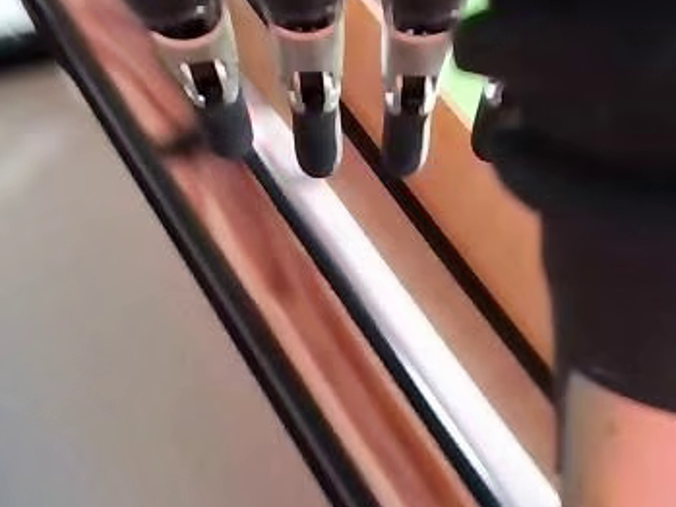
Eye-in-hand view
* **point (572, 444) depth from viewpoint:** 81 mm
* **camera depth of point (632, 252):** 60 mm
* **point (667, 297) depth value:** 61 mm
* **point (570, 447) depth:** 82 mm
* **point (640, 434) observed depth:** 71 mm
